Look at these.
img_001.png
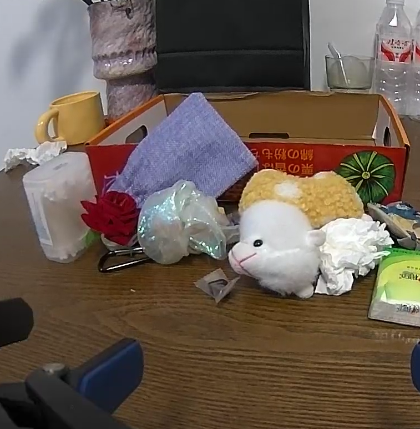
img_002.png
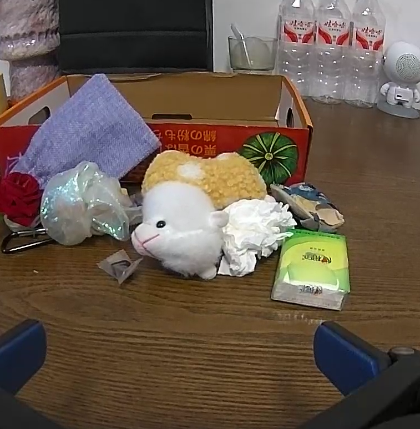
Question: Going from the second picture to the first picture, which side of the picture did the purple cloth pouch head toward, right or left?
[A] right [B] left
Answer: A

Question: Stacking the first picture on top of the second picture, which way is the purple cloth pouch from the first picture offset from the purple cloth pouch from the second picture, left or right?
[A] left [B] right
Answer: B

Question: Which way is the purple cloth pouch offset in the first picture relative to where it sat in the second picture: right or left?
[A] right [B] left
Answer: A

